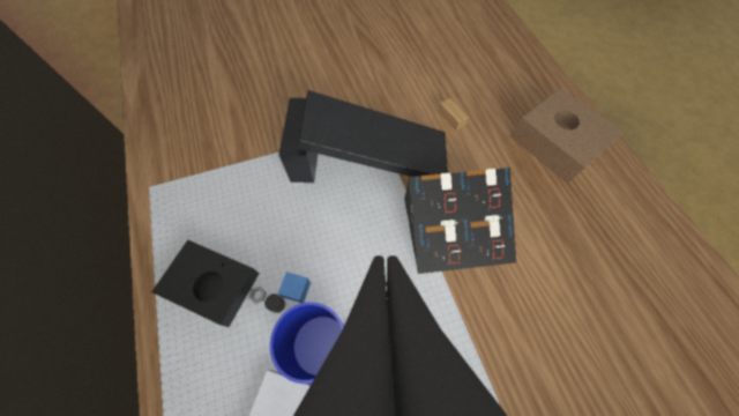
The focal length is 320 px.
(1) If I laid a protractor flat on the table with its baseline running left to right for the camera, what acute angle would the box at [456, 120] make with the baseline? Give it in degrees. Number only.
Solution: 57
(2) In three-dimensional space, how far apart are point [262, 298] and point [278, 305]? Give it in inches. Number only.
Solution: 1.3
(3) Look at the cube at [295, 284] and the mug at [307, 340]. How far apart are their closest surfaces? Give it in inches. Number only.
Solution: 0.8
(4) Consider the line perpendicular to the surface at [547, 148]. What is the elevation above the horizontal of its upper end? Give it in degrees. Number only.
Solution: 0
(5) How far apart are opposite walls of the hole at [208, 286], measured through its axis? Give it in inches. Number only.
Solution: 1.5
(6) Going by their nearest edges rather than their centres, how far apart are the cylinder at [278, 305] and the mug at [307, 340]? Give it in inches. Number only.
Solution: 1.3
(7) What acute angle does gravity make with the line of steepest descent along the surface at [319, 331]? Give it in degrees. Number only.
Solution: 90
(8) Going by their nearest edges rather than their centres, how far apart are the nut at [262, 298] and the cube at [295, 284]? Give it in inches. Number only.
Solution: 0.9
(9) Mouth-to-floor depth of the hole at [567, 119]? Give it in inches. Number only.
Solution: 1.0
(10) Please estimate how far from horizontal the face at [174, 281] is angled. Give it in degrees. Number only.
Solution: 0
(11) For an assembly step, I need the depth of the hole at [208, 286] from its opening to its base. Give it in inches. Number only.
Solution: 0.7
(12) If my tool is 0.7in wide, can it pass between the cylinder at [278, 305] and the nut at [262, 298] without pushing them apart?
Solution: no
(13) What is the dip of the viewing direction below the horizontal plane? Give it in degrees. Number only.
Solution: 65
